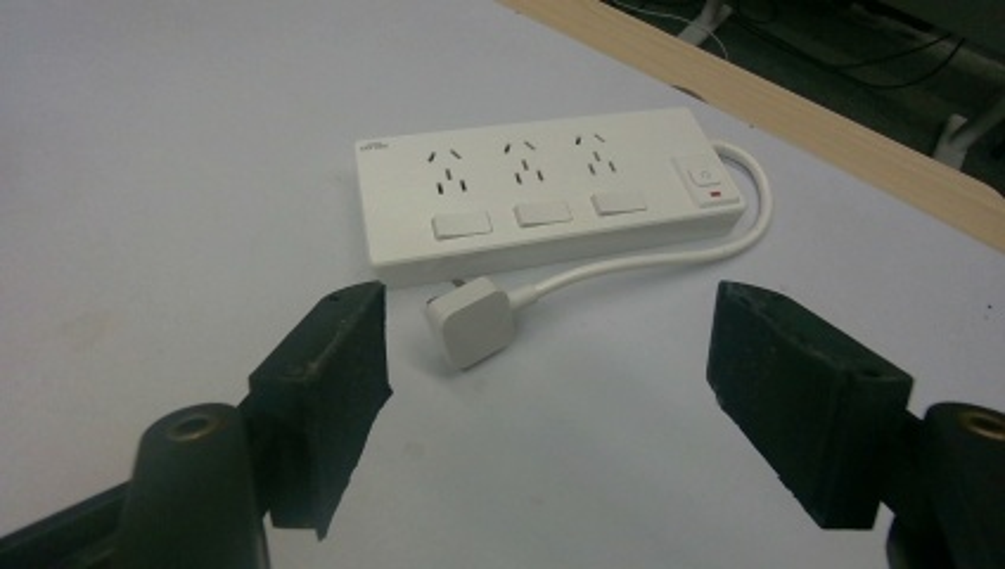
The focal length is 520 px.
Input: How long would a straight line from the plug @ (470,314) to the power strip @ (496,197) be? Roughly is fine.
Output: 8 centimeters.
Input: Tell me the width of the plug in the real world. Roughly is fine.
Output: 4 centimeters.
Input: i need the depth for the plug
Roughly is fine.
Output: 23 centimeters.
Input: Whats the length of the power strip
Roughly is fine.
Output: 20 centimeters.
